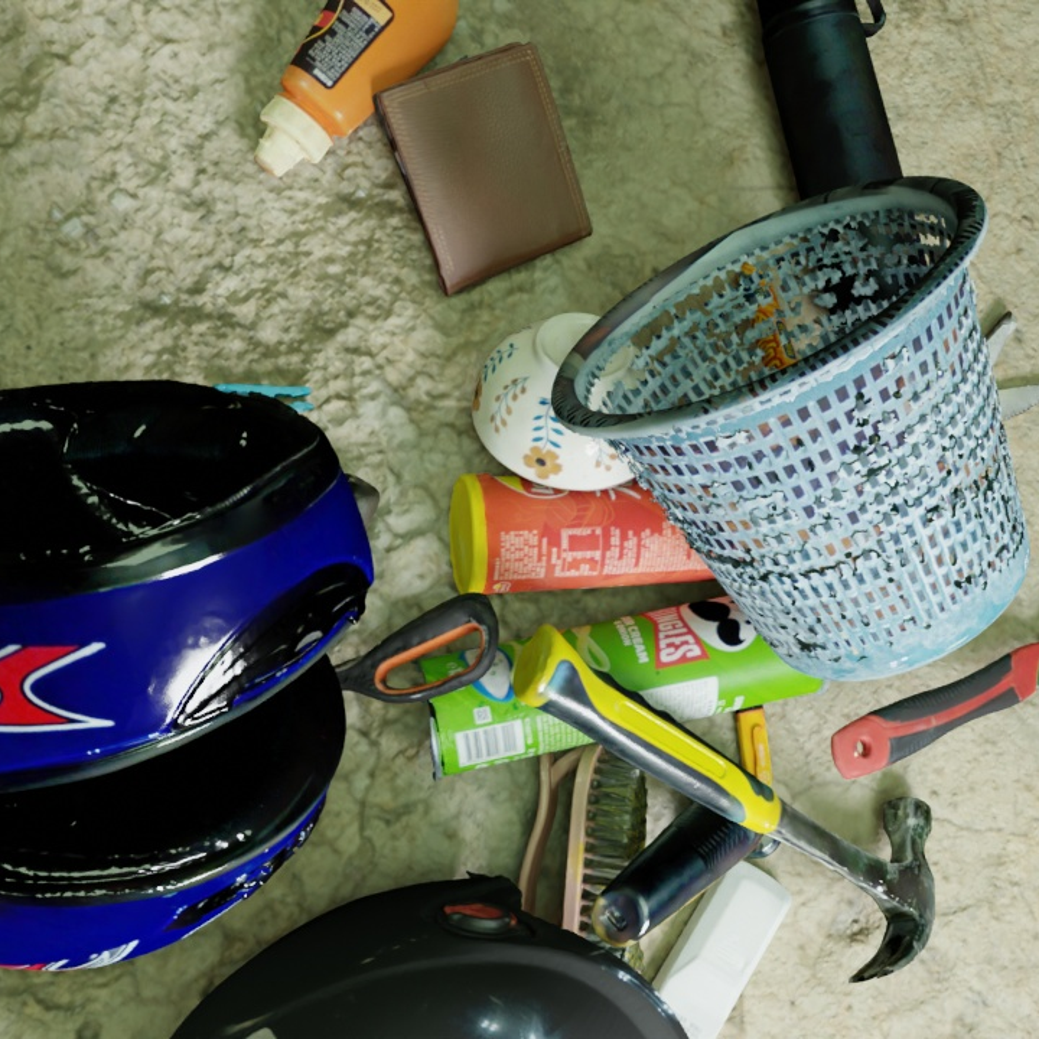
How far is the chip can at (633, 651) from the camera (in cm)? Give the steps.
Edge pixels: (432, 770), (823, 682)
True size across the view ≈ 23.2 cm
Size in pixels = √((823 − 432)² + (770 − 682)²) = 401 px
Focal length ≈ 1320 px
Depth = focal length × true size / size in pixels = 1320 × 23.2 / 401 = 76.4 cm
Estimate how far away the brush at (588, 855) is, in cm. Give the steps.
Edge pixels: (600, 747), (568, 930)
True size across the view ≈ 10.8 cm
Size in pixels = √((600 − 568)² + (930 − 747)²) = 186 px
Depth = focal length × true size / size in pixels = 1320 × 10.8 / 186 = 76.6 cm
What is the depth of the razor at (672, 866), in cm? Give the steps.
Edge pixels: (592, 928), (743, 826)
True size across the view ≈ 10.3 cm
Size in pixels = √((743 − 592)² + (928 − 826)²) = 182 px
Depth = focal length × true size / size in pixels = 1320 × 10.3 / 182 = 74.7 cm
